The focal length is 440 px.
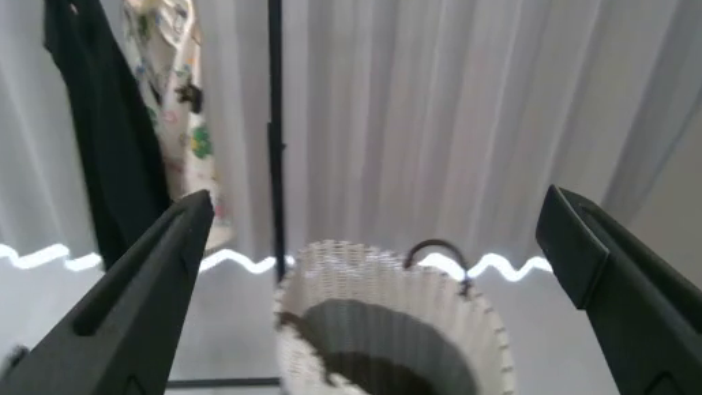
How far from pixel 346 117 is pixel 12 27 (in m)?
0.92

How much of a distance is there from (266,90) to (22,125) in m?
0.73

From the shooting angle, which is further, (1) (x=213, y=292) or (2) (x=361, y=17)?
(1) (x=213, y=292)

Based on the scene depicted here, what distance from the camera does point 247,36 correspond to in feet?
3.81

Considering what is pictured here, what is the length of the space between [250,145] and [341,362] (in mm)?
686

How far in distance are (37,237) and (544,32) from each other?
5.597 feet

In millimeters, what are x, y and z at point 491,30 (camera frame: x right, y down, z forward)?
(377, -453, 1196)

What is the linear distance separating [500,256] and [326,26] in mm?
995

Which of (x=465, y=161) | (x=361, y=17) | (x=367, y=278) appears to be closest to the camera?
(x=367, y=278)

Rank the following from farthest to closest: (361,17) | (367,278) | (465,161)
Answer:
1. (465,161)
2. (361,17)
3. (367,278)

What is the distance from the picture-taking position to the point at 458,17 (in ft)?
3.86

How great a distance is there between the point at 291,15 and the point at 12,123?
877 millimetres

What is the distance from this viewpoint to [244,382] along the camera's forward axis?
1.13m

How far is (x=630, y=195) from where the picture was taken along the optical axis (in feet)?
4.79

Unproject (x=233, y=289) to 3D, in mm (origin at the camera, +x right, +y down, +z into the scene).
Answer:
(-386, 298, 1407)

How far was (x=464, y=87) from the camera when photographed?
1.27 m

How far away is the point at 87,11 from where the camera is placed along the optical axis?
596mm

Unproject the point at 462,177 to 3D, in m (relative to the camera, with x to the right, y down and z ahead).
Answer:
(0.355, -0.065, 1.416)

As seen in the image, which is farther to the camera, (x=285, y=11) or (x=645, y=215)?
(x=645, y=215)

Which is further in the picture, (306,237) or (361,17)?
(306,237)

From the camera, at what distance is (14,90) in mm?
1197

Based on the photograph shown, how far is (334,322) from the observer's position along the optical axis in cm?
101.9

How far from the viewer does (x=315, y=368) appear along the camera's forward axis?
66.2 cm
